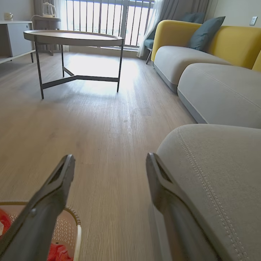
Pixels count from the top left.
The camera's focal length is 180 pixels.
I need to know which is nearer the camera, pixel (58,135) or pixel (189,92).
Answer: pixel (58,135)
Camera-to-pixel (246,17) range (cm)?
Answer: 218
I need to know: is the round table near (72,36) nearer the camera than pixel (173,83) is? Reply YES or NO.
Answer: YES
120 cm: is pixel (46,58) farther than that from the camera? Reply YES or NO.
Answer: YES
which one closer to camera, pixel (234,71) or pixel (251,52)?
Answer: pixel (234,71)
